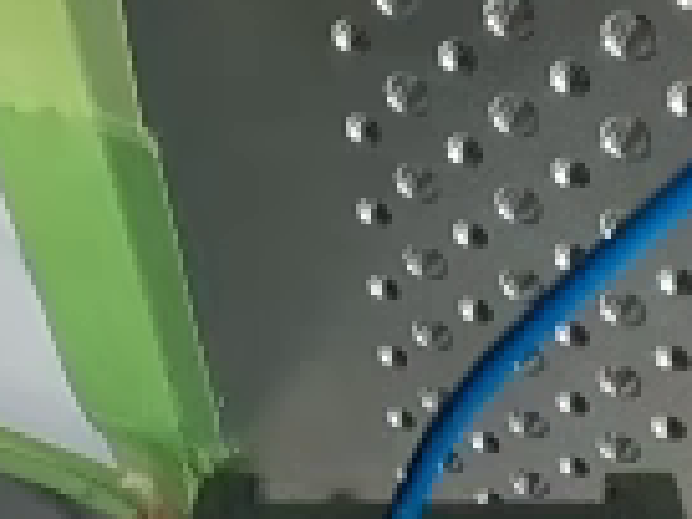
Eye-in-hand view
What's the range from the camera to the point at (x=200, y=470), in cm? 39.0 centimeters
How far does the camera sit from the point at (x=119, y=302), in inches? 14.1 inches
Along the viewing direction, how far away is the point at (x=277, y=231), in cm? 31.6 centimeters
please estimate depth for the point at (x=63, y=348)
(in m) 0.382 meters
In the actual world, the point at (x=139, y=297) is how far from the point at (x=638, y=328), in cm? 12.1 centimeters
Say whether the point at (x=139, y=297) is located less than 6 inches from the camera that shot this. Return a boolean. false
